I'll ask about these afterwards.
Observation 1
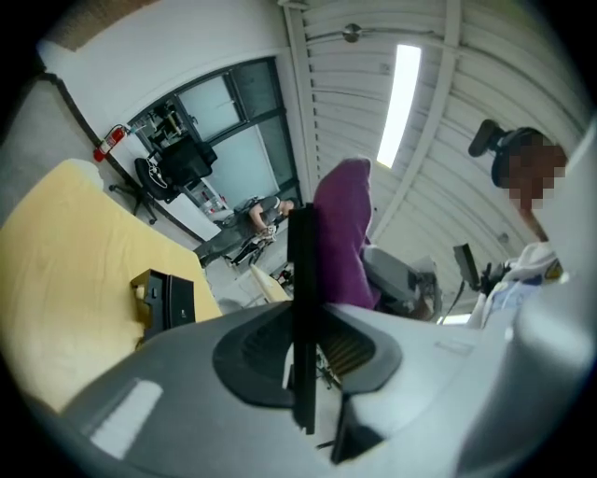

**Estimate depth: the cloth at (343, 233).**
about 9 cm

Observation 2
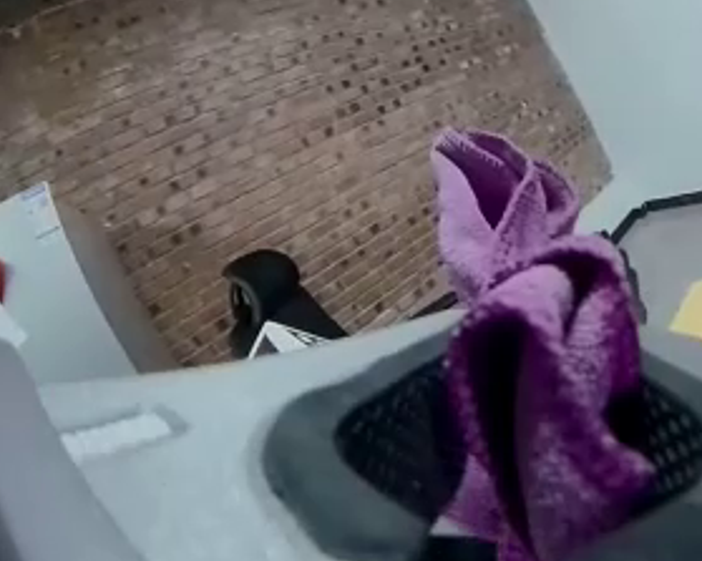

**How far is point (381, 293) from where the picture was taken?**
about 171 cm

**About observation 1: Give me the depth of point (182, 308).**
about 21 cm

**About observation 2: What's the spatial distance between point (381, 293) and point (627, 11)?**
about 192 cm

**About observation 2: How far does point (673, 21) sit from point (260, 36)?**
about 201 cm

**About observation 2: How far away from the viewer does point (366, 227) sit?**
about 167 cm

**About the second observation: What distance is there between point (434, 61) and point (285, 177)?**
about 92 cm

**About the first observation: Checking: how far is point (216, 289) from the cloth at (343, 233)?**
about 219 cm

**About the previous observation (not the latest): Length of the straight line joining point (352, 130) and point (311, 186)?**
about 163 cm

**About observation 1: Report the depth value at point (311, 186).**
about 314 cm

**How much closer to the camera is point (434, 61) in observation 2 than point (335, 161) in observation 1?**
60 cm

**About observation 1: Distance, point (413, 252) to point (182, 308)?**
about 281 cm

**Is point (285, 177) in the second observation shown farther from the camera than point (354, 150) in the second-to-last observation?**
nope

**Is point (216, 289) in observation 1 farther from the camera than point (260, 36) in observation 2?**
yep

